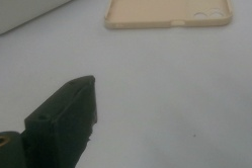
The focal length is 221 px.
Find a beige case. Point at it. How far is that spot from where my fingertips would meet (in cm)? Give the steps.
Where the fingertips would meet: pixel (174, 85), depth ≈ 11.2 cm
Beige case: pixel (169, 7), depth ≈ 30.3 cm
Ahead = object depth − fingertip depth = 30.3 − 11.2 = 19.1 cm
Right of the fingertips ≈ 0.8 cm
Down from the fingertips ≈ -9.6 cm
Straight-line distance = √(ahead² + right² + down²) = √(19.1² + 0.8² + (-9.6)²) = 21.4 cm
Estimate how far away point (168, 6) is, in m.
0.30
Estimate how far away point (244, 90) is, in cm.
21.4
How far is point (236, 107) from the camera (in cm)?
20.4
